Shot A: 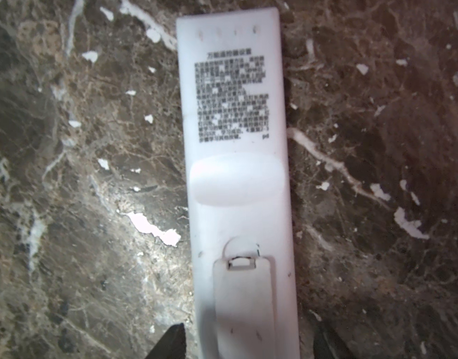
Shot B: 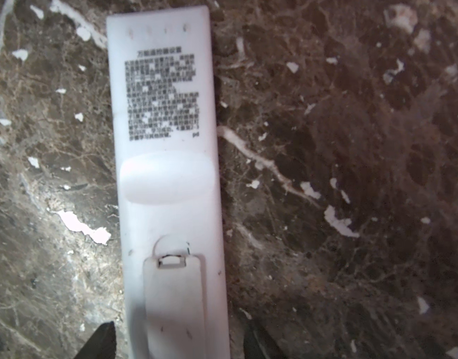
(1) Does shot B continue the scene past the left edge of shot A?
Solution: no
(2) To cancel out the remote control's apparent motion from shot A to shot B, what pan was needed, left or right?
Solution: left
